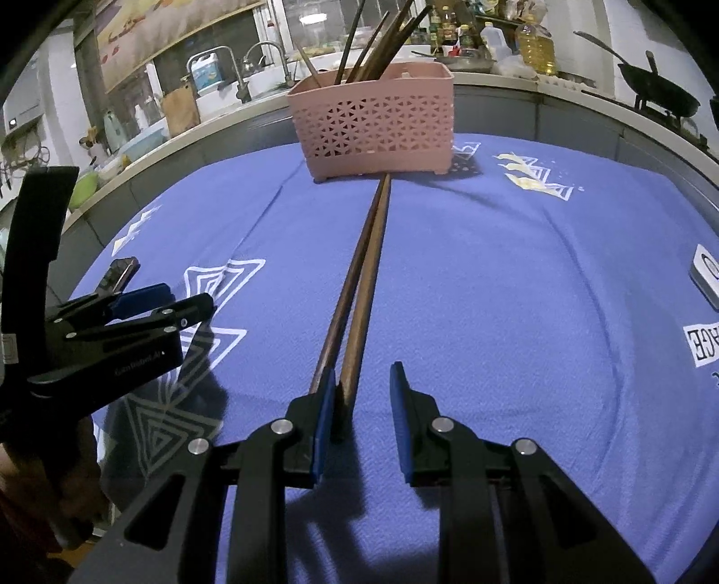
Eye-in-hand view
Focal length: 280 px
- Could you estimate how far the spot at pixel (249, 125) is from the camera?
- 635 mm
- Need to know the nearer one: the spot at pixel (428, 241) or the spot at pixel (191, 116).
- the spot at pixel (428, 241)
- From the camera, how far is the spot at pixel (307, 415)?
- 85 mm
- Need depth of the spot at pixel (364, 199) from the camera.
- 230 mm
